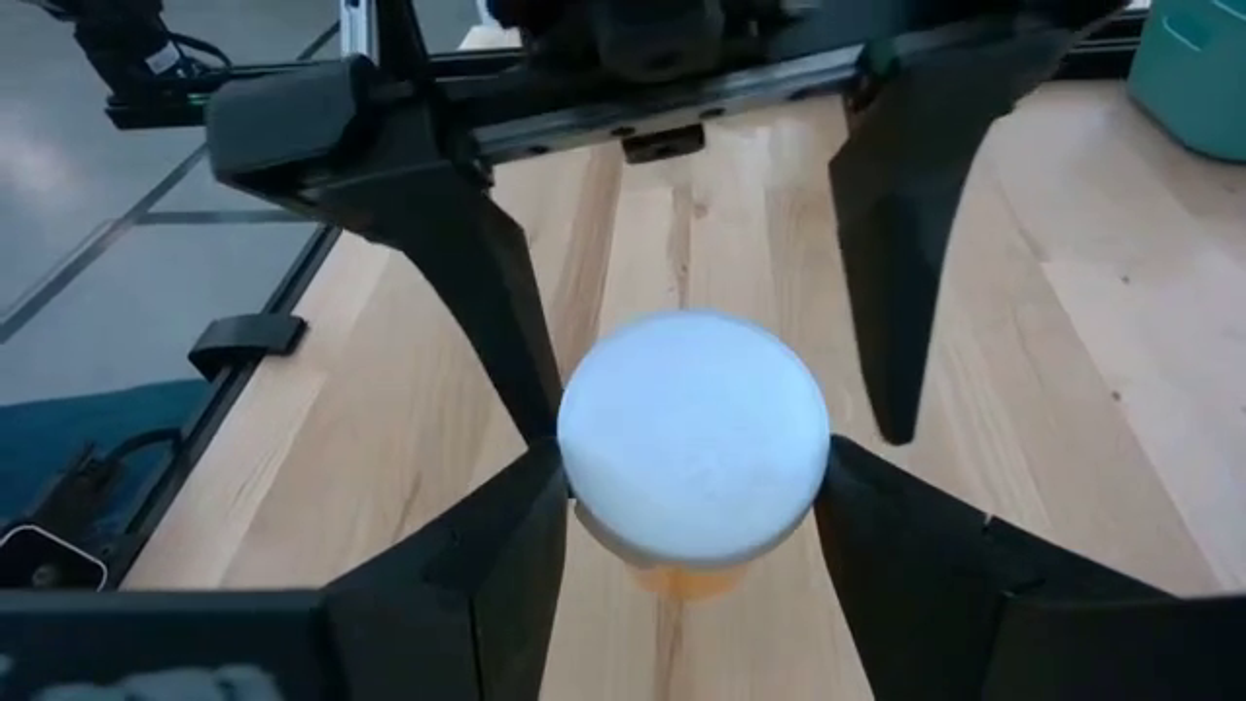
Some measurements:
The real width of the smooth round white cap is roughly 4.3 cm.
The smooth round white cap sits 10.2 cm from the camera.
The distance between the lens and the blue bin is 37.6 cm.
